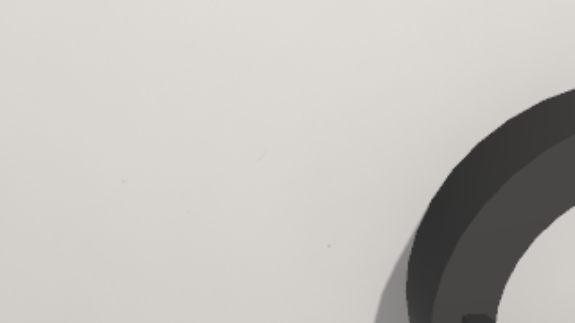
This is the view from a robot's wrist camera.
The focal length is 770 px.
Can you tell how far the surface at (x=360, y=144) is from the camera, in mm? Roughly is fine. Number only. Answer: 202
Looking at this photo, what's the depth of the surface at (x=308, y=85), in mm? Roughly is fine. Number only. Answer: 195
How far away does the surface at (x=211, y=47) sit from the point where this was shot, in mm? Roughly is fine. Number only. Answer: 189
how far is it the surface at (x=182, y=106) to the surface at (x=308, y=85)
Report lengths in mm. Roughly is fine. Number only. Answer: 32
